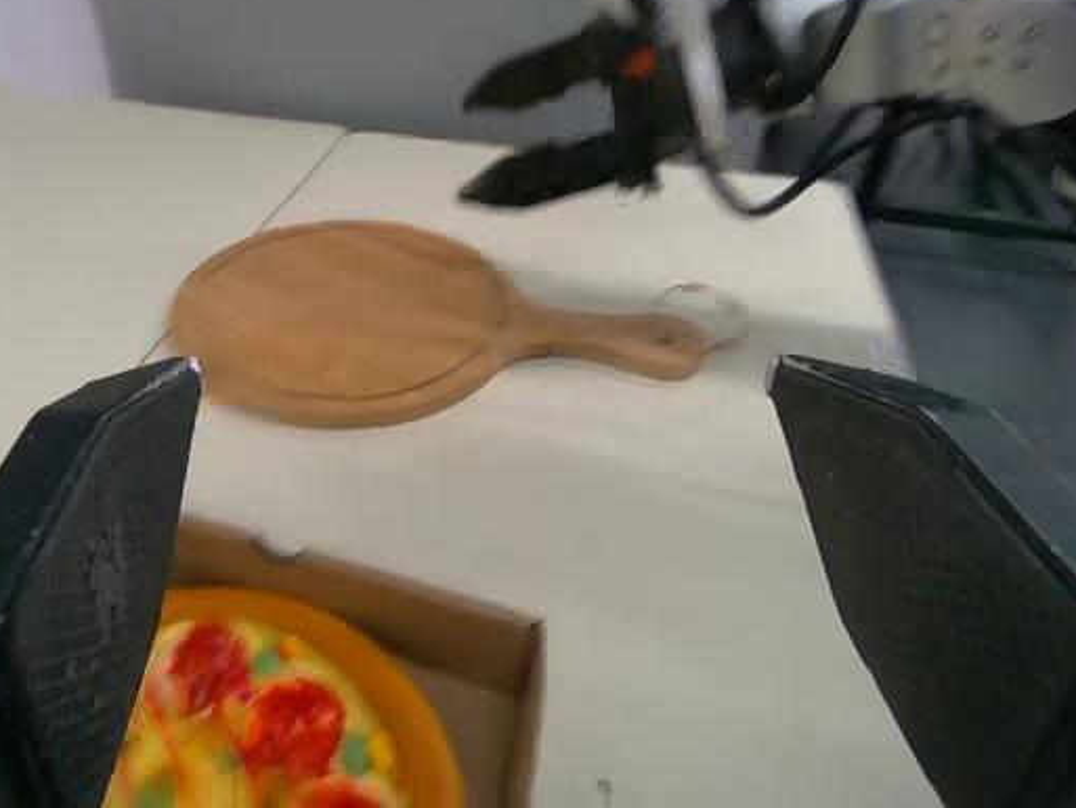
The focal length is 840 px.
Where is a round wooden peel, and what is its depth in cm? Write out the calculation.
Position in the image: (336, 324)
Edges: (170, 323), (691, 323)
Apparent size = 691 − 170 = 521 px
Physical size ≈ 28.1 cm
Distance = focal length × physical size ÷ apparent size = 840 × 28.1 ÷ 521 = 45.3 cm
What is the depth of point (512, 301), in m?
0.47
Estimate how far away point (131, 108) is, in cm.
75.9
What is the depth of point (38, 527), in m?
0.06
